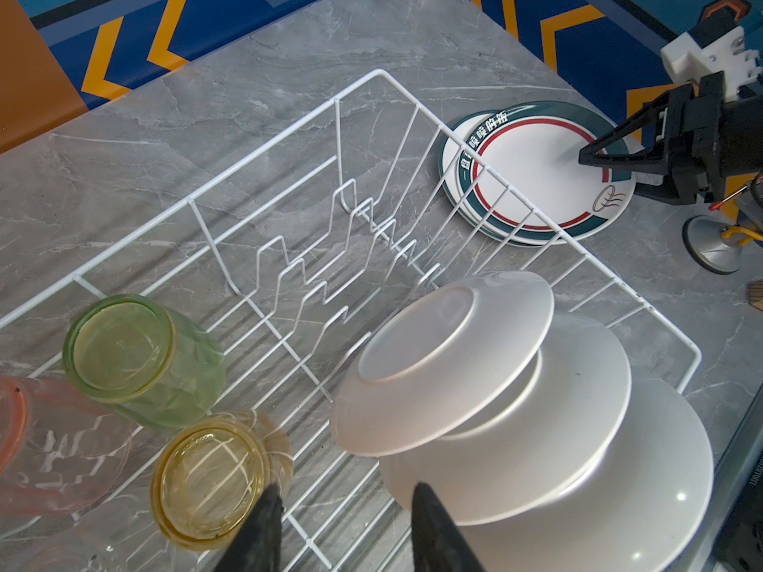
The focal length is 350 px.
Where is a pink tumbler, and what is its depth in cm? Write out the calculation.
Location: (5, 444)
Edges: (6, 513), (18, 378)
Size in pixels = √((18 - 6)² + (513 - 378)²) = 136 px
Real size ≈ 7.5 cm
Depth = focal length · real size / size in pixels = 350 · 7.5 / 136 = 19.3 cm
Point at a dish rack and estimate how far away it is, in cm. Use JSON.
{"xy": [320, 232], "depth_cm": 38.1}
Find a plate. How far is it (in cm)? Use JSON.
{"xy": [511, 457], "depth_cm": 18.8}
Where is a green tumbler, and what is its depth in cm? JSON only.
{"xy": [140, 358], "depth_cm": 21.0}
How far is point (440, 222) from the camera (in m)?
0.401
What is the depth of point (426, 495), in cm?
8.7
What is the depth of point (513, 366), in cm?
17.9
